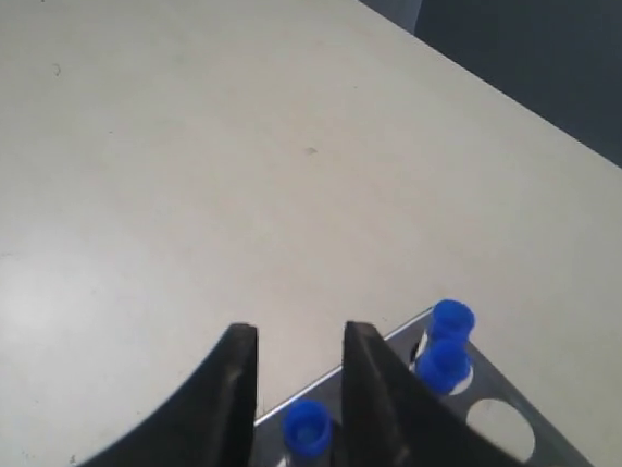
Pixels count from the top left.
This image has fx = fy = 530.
farther from lens, pixel <564, 138> or pixel <549, 111>:
Pixel <549, 111>
farther from lens, pixel <337, 121> or pixel <186, 201>:
Pixel <337, 121>
farther from lens, pixel <269, 41> or pixel <519, 207>:
Pixel <269, 41>
line length pixel <564, 138> to pixel <605, 203>:
0.073 m
pixel <605, 203> depth value:
0.383 m
pixel <337, 121>–pixel <186, 201> distance:
0.142 m
